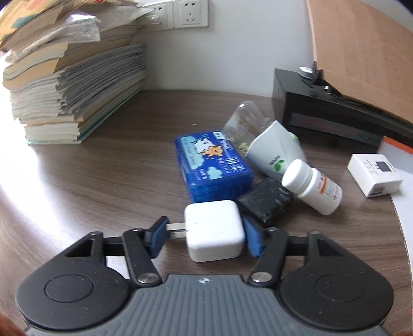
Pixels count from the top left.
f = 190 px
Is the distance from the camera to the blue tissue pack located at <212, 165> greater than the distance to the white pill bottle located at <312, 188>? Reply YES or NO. YES
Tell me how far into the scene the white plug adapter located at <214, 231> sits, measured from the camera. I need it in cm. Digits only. 12.5
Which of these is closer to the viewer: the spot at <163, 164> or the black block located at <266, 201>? black block located at <266, 201>
